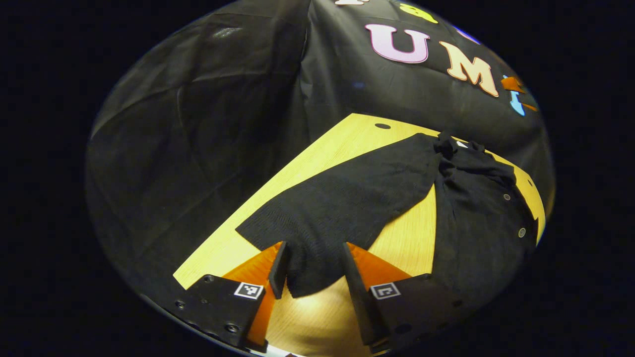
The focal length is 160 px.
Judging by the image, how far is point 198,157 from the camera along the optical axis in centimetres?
29.5

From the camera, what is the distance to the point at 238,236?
0.133 m

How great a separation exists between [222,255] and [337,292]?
0.355ft

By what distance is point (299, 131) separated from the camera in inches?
28.98

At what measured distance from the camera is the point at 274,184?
20.5 cm

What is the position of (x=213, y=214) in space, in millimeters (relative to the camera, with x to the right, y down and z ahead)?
(-293, 111, 362)

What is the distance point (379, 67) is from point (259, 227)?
30.36 inches

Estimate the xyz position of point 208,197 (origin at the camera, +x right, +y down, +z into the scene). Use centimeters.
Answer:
(-28.9, 5.3, 34.2)

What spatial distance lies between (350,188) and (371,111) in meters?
0.610

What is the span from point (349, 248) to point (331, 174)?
0.118 m

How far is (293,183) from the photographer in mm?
205

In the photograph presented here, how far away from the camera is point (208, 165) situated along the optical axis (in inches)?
12.96

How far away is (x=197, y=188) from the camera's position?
12.14 inches

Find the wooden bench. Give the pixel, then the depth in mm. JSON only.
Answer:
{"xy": [318, 154], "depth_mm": 270}

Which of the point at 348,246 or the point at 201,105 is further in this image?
the point at 201,105

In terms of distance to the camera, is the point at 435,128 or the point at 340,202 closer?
the point at 340,202

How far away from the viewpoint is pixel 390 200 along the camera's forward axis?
0.553ft

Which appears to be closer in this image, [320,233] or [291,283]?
[291,283]

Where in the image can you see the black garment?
(476,218)
